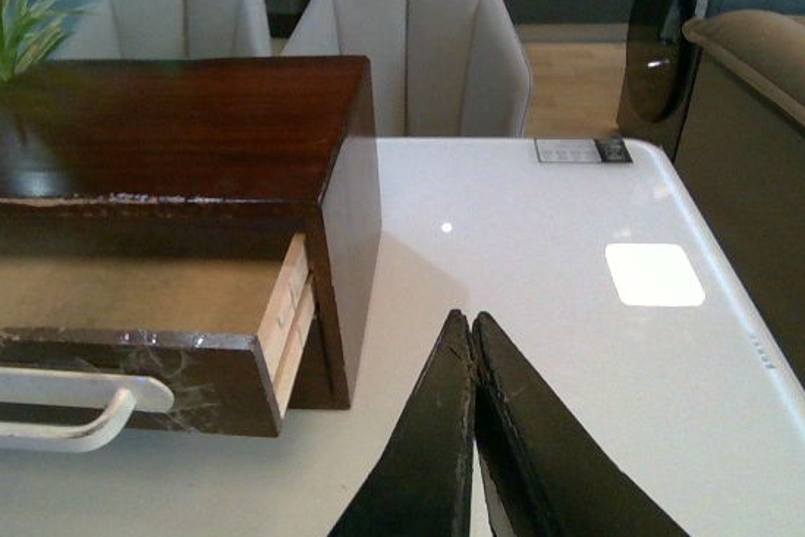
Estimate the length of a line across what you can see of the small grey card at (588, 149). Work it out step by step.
Actual size: about 13.5 cm
Edge pixels: (537, 149), (626, 149)
Apparent size = 626 - 537 = 89 px
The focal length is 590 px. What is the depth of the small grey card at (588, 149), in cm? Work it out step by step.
Depth = focal length * actual size / apparent size = 590 * 13.5 / 89 = 89.5 cm
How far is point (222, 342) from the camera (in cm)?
29.4
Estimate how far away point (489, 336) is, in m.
0.09
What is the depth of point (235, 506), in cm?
42.7
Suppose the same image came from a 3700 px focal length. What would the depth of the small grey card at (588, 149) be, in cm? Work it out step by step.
Depth = focal length * actual size / apparent size = 3700 * 13.5 / 89 = 561.2 cm
